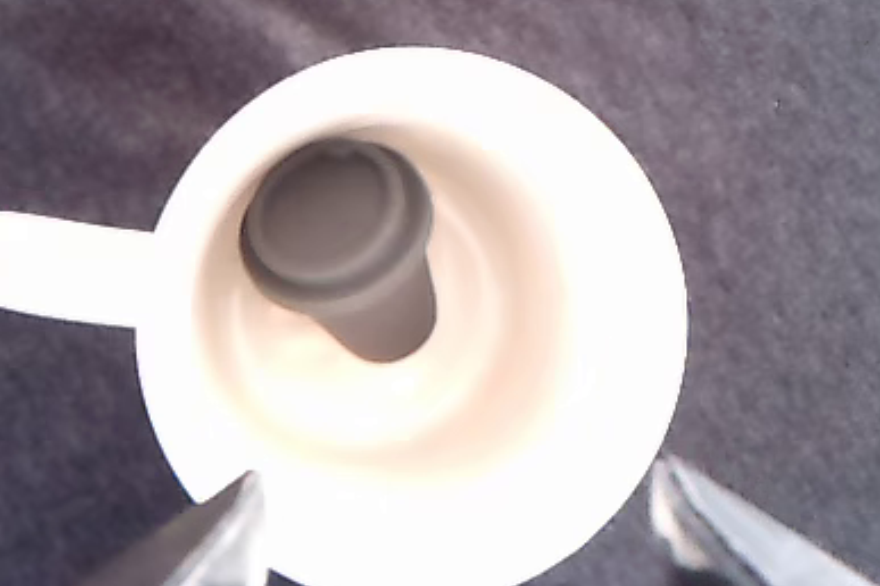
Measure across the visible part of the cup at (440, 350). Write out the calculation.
Real size: about 8.3 cm
Opposite edges: (213, 137), (613, 512)
Apparent size = sqrt((613 - 213)^2 + (512 - 137)^2) = 548 px
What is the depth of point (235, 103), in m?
0.222
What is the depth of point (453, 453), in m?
0.180
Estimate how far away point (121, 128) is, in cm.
21.8
